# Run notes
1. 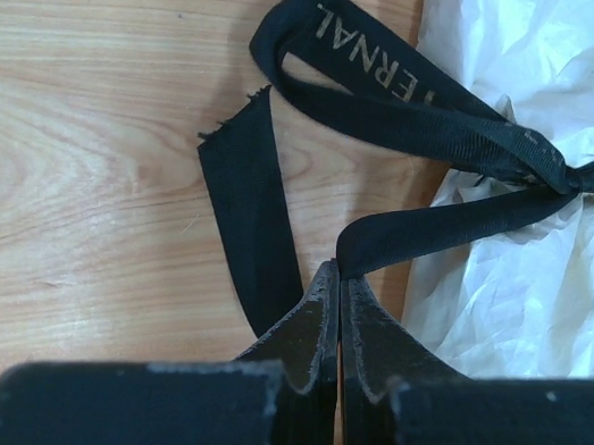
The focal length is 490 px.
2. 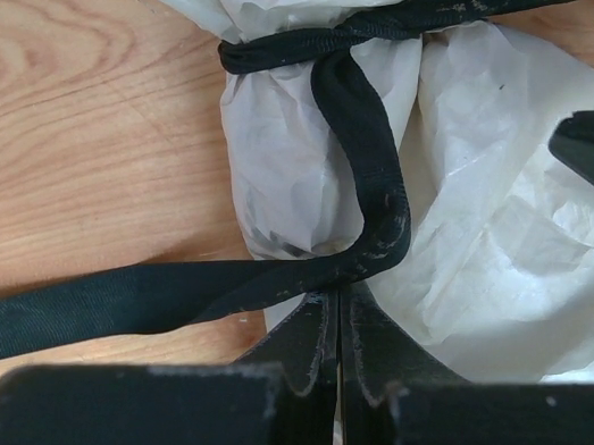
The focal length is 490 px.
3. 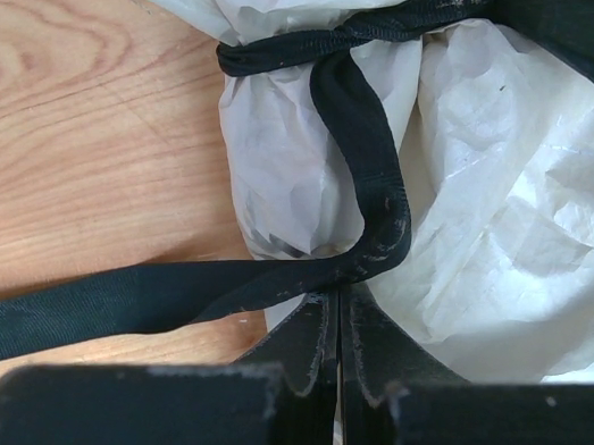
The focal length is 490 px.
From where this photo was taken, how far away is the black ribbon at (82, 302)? 0.169 meters
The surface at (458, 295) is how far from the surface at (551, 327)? 0.031 meters
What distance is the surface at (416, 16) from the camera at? 0.103 meters
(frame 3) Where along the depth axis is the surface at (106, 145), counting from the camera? 0.148 meters
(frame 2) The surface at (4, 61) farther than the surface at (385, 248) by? 0.030 meters
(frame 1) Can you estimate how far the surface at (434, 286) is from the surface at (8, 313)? 0.140 meters
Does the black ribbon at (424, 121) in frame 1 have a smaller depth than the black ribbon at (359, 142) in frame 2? no
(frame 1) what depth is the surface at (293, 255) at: 0.183 meters
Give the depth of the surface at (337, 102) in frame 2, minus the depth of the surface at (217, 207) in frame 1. -0.067 meters
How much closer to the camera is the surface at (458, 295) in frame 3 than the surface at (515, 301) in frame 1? 0.026 meters
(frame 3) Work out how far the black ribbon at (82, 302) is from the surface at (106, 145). 0.055 meters
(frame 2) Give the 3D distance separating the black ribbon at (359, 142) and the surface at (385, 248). 0.024 meters
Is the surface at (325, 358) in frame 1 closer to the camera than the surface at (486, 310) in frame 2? yes
